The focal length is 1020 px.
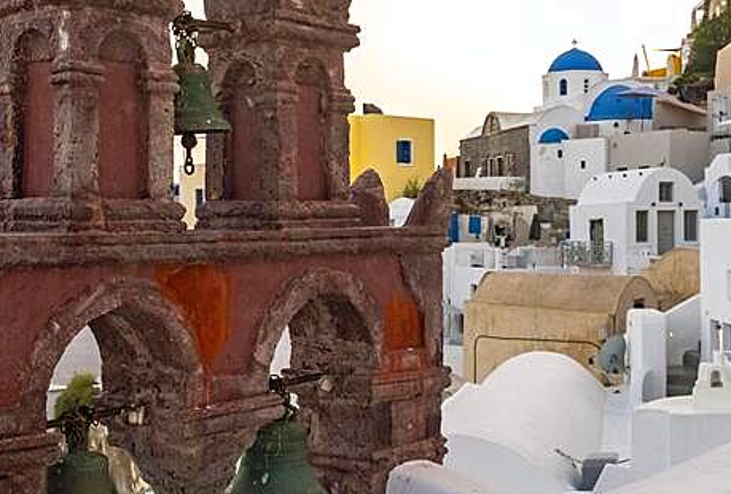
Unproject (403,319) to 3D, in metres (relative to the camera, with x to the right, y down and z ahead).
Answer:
(0.25, 0.47, 6.70)

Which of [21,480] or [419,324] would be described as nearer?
[21,480]

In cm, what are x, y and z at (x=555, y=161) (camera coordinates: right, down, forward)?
(865, -393, 4679)

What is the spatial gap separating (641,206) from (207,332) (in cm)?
3119

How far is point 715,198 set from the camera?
117 feet

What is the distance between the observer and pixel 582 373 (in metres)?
22.6

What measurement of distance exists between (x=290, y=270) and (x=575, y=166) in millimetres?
41267

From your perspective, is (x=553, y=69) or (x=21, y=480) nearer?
(x=21, y=480)

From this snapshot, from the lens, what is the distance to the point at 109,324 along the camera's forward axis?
5.36 meters

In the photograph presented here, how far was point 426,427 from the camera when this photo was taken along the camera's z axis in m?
6.86

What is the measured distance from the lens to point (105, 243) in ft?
15.9

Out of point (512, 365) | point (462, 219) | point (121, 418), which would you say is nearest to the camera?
point (121, 418)

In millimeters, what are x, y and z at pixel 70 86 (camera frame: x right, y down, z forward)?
(-1433, -777, 4842)

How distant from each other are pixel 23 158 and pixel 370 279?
2288mm

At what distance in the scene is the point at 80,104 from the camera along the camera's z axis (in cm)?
488

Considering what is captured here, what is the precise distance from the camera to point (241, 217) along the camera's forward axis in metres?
5.94

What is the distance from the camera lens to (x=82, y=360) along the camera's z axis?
7808 cm

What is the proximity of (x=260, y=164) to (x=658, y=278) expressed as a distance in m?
25.8

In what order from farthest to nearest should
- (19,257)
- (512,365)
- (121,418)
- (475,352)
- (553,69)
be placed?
(553,69) → (475,352) → (512,365) → (121,418) → (19,257)

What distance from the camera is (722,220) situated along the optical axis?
874 inches

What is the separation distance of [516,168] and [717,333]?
28064mm

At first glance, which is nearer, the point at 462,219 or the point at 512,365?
the point at 512,365

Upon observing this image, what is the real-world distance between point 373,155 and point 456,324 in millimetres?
17388
